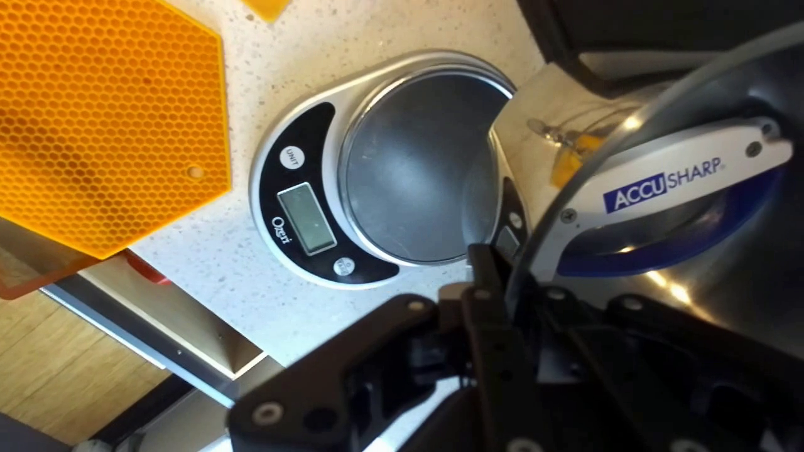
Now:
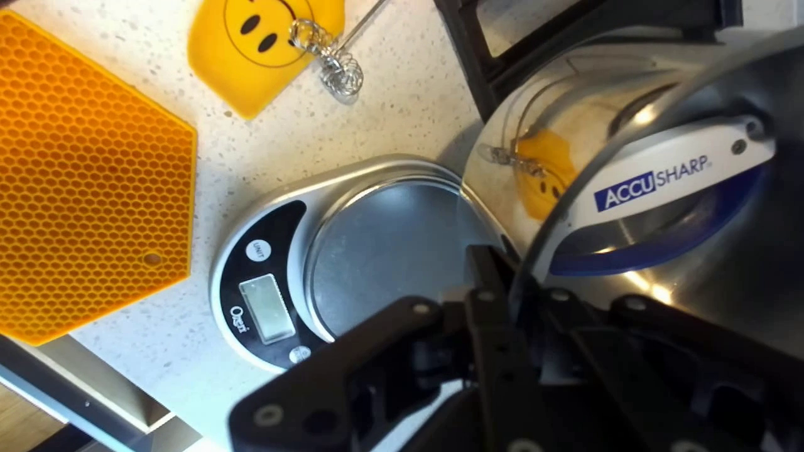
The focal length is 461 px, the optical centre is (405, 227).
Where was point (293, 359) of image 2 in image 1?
[337, 271]
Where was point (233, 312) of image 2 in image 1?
[275, 223]
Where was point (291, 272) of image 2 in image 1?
[326, 179]
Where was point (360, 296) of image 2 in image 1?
[397, 200]
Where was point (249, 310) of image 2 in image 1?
[289, 220]
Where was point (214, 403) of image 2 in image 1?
[270, 318]
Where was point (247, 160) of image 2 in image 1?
[274, 66]
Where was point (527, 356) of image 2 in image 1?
on the gripper
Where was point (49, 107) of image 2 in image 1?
[81, 20]
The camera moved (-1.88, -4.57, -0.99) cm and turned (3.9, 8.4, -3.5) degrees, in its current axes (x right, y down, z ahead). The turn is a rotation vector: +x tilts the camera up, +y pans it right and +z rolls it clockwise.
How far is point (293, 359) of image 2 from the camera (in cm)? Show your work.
Same point in image 1: (337, 271)
Lens distortion: small
With the camera's turn undone = (337, 271) rotated by (-3.9, -8.4, 3.5) degrees = (261, 298)
Shift in y = 298 - 359 = -61 px
Pixels from centre = 298 - 227 = 71 px
Depth = (focal length · move down - pixels from centre · move ahead) / shift = (461 · (-4.57) - 71 · (-0.99)) / (-61) = (-2106.77 - (-70.29)) / (-61) = -2036.48 / (-61) = 33.4 cm
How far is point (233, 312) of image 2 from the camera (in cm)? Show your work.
Same point in image 1: (275, 223)
Lens distortion: small
With the camera's turn undone = (275, 223) rotated by (-3.9, -8.4, 3.5) degrees = (198, 245)
Shift in y = 245 - 312 = -67 px
Pixels from centre = 245 - 227 = 18 px
Depth = (focal length · move down - pixels from centre · move ahead) / shift = (461 · (-4.57) - 18 · (-0.99)) / (-67) = (-2106.77 - (-17.82)) / (-67) = -2088.95 / (-67) = 31.2 cm
